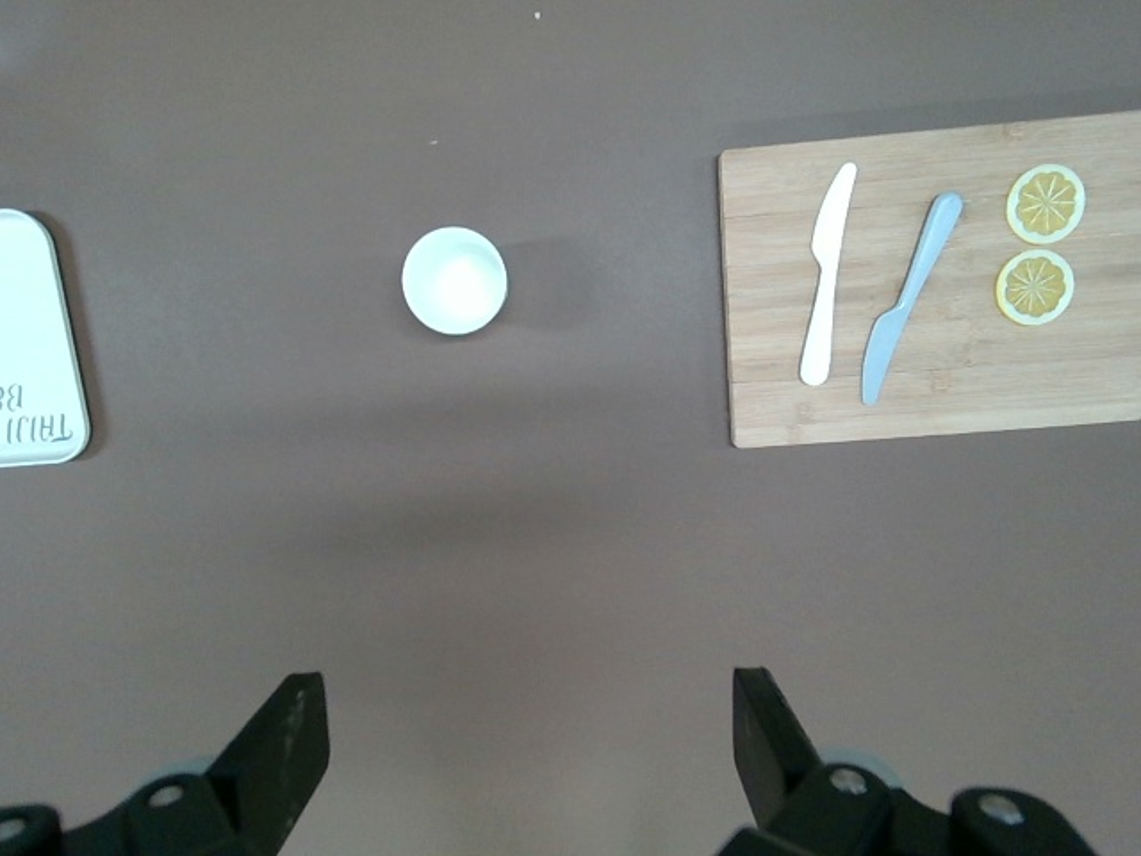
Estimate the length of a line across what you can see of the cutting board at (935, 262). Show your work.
Physical size ≈ 23.6 cm
Edges: (926, 132), (947, 431)
Size in pixels = √((947 - 926)² + (431 - 132)²) = 300 px
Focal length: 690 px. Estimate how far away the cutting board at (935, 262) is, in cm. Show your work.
Distance = focal length · physical size / size in pixels = 690 · 23.6 / 300 = 54.3 cm
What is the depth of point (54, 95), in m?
0.573
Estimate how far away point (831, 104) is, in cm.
54.1
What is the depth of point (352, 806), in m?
0.665
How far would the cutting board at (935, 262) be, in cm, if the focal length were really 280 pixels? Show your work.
Distance = focal length · physical size / size in pixels = 280 · 23.6 / 300 = 22.0 cm
